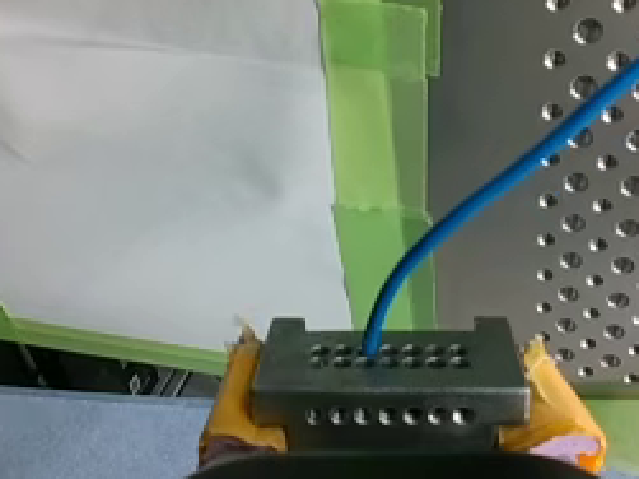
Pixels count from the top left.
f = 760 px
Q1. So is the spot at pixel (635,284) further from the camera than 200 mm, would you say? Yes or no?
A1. Yes

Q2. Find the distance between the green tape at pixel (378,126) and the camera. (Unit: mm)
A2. Approximately 299 mm.

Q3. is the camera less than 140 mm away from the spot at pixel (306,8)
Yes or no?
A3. No

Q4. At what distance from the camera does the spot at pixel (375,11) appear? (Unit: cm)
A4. It's roughly 26.6 cm from the lens.

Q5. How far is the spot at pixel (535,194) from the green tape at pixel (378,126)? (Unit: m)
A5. Around 0.067 m.

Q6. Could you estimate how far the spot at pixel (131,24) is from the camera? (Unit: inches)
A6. 12.4 in from the camera.

